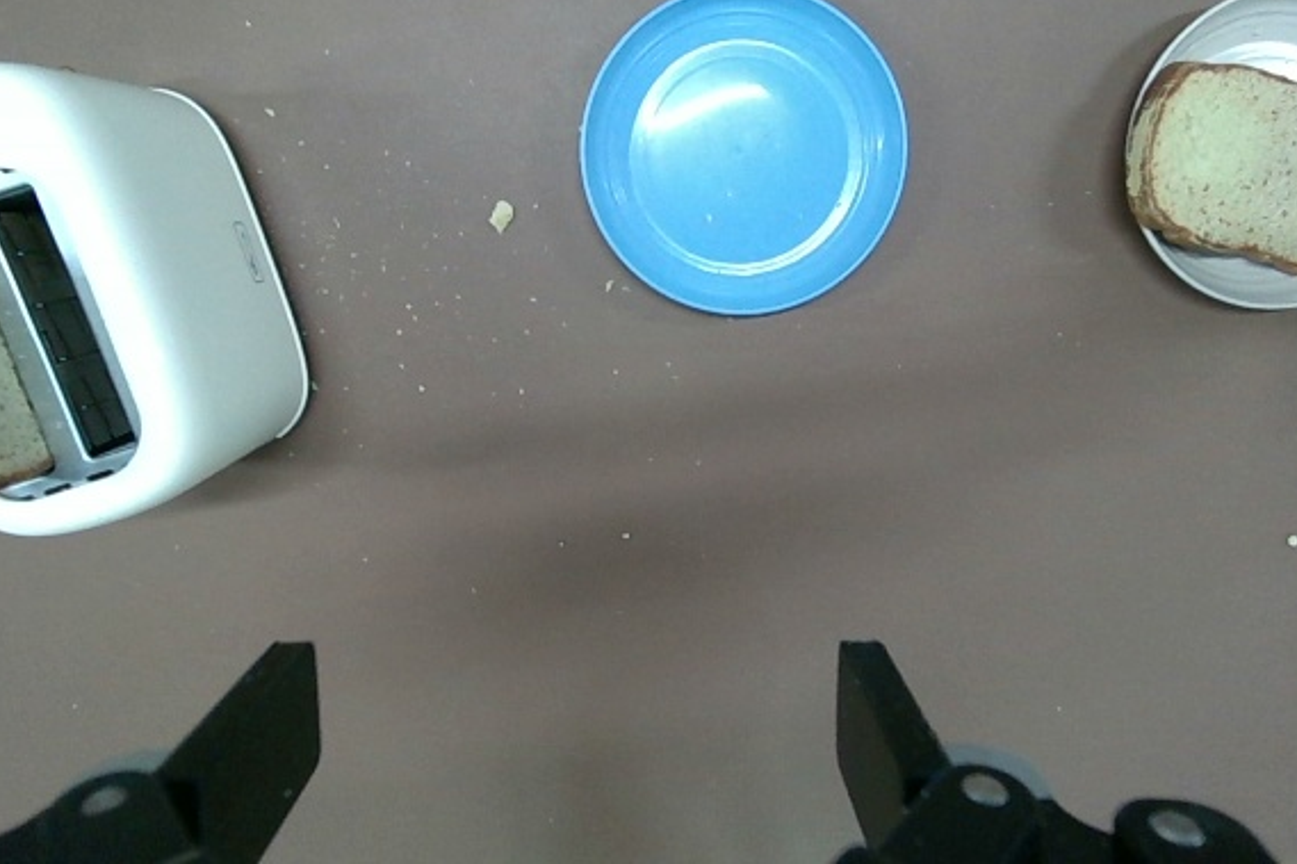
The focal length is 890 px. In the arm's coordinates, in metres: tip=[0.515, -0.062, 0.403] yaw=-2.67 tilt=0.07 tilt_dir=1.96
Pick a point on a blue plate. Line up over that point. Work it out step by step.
Blue plate: pixel (744, 151)
Where the gripper would land: (624, 320)
Error right in the picture ≈ 0.077 m
Error up in the picture ≈ 0.104 m
Picture right, in the arm's axes = (cos(yaw), sin(yaw)) = (cos(-2.67), sin(-2.67)) = (-0.891, -0.454)
Picture up, in the arm's axes = (-sin(yaw), cos(yaw)) = (0.454, -0.891)
Move = error right × picture right + error up × picture up = 0.077 × (-0.891, -0.454) + 0.104 × (0.454, -0.891) = (-0.021, -0.128) m
New position = tip + move = (0.515, -0.062) + (-0.021, -0.128) = (0.494, -0.190) m
Length of the move = √((-0.021)² + (-0.128)²) = 0.130 m
Already lined up (within 0.02 m)? 0.130 ≥ 0.02, so no
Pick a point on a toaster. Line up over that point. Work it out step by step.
Toaster: pixel (94, 197)
Where the gripper would land: (624, 320)
Error right in the picture ≈ -0.239 m
Error up in the picture ≈ 0.087 m
Picture right, in the arm's axes = (cos(yaw), sin(yaw)) = (cos(-2.67), sin(-2.67)) = (-0.891, -0.454)
Picture up, in the arm's axes = (-sin(yaw), cos(yaw)) = (0.454, -0.891)
Move = error right × picture right + error up × picture up = -0.239 × (-0.891, -0.454) + 0.087 × (0.454, -0.891) = (0.252, 0.031) m
New position = tip + move = (0.515, -0.062) + (0.252, 0.031) = (0.767, -0.031) m
Length of the move = √(0.252² + 0.031²) = 0.254 m
Already lined up (within 0.02 m)? 0.254 ≥ 0.02, so no
